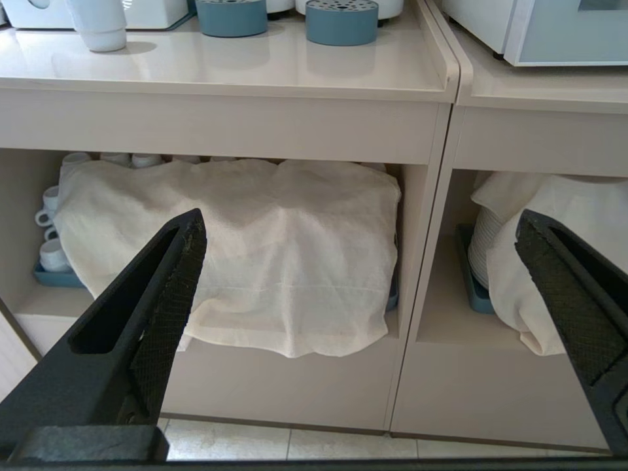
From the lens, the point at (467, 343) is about 82.4 cm away.
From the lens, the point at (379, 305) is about 84.1 cm away.
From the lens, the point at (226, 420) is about 111.6 cm away.
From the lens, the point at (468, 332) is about 84.6 cm away.
